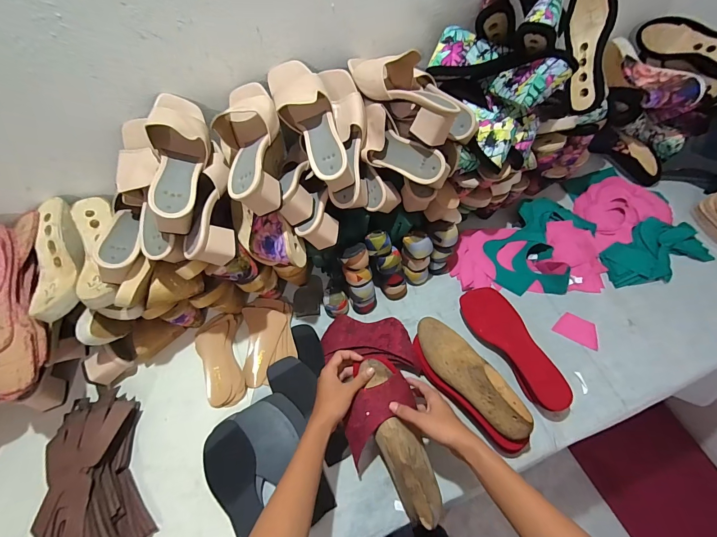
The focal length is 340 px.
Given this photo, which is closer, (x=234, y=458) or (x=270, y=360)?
(x=234, y=458)

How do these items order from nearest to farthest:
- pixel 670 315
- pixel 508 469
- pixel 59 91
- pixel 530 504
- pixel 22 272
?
pixel 530 504
pixel 508 469
pixel 59 91
pixel 22 272
pixel 670 315

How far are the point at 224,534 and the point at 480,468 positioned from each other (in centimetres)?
39.9

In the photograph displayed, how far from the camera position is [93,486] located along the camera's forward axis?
1.714 ft

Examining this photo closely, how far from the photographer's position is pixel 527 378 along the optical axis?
1.917ft

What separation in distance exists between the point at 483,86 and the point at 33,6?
2.239 feet

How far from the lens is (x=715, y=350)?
0.65 metres

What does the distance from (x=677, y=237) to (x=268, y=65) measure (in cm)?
89.3

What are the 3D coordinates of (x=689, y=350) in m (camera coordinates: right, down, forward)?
(0.614, 0.152, 0.635)

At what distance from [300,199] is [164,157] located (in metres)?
0.20

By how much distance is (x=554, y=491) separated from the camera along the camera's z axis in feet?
3.70

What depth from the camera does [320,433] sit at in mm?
470

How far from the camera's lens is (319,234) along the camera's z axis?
0.56 meters

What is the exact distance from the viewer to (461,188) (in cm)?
66.4

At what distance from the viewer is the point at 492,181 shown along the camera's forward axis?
0.66 metres

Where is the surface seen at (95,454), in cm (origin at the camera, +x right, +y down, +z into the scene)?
(-41.5, 29.4, 54.0)

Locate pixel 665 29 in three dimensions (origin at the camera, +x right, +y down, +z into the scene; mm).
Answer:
(681, -532, 760)

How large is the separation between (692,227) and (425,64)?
0.68 metres

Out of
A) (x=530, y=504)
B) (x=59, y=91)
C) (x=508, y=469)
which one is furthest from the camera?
(x=59, y=91)

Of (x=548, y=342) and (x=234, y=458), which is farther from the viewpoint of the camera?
(x=548, y=342)

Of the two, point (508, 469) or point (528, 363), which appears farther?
point (528, 363)

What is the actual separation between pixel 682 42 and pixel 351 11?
747 millimetres

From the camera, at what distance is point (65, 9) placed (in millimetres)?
425
